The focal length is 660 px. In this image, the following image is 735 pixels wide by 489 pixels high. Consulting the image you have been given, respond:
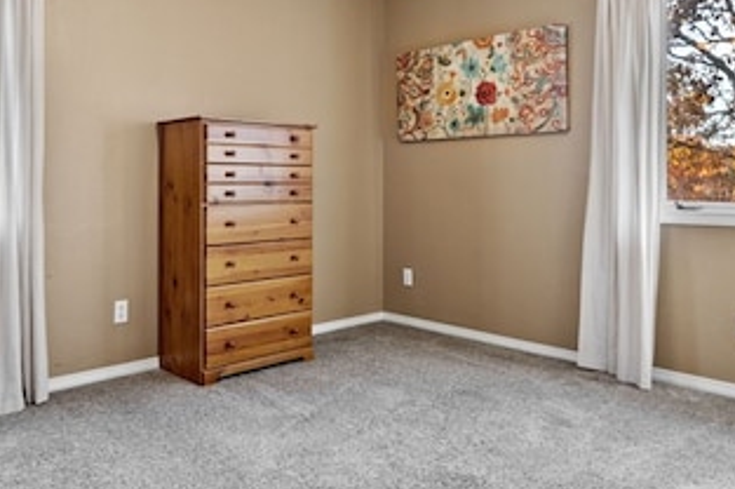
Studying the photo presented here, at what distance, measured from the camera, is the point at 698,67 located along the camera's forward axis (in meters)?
3.58

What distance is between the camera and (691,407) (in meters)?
3.37

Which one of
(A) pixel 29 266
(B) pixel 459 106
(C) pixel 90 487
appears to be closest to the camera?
(C) pixel 90 487

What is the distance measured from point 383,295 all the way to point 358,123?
1.32 meters

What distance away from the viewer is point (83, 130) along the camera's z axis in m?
3.32

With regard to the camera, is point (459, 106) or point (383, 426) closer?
point (383, 426)

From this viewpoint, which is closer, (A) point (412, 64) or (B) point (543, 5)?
(B) point (543, 5)

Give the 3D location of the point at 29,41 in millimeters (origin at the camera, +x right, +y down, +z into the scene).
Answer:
(-1619, -972, 2921)

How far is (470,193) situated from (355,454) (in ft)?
7.47

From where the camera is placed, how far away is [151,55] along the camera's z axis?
3571mm

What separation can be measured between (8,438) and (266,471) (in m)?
1.12

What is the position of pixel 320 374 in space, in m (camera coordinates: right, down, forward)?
(-0.28, 0.70, 3.73)

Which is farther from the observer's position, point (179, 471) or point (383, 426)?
point (383, 426)

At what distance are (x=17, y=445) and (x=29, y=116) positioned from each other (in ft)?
4.82

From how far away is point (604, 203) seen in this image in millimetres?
3767

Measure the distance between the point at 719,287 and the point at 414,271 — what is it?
1.97m

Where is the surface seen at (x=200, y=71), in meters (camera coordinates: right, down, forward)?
(-1.02, -1.05, 3.84)

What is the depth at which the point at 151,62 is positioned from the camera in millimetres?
3575

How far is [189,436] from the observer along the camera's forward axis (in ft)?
9.21

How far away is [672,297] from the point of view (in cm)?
370

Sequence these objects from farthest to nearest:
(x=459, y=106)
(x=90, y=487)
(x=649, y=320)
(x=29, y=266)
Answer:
(x=459, y=106), (x=649, y=320), (x=29, y=266), (x=90, y=487)

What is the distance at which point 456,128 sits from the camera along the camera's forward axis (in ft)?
14.8

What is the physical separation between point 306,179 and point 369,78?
1.36 meters
